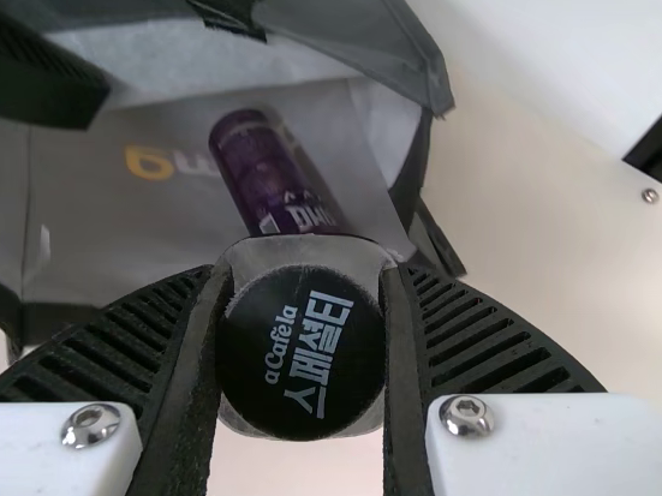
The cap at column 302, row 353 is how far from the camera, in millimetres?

The cap at column 302, row 353 sits about 98 millimetres away.

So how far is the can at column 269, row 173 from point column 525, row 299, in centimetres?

That's roughly 21.9 centimetres.

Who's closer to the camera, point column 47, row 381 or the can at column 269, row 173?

Point column 47, row 381 is closer.

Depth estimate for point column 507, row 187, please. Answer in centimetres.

40.4 centimetres from the camera.

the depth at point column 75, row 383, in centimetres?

Point column 75, row 383 sits about 7.8 centimetres away.

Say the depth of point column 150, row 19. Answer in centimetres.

19.0 centimetres or so.

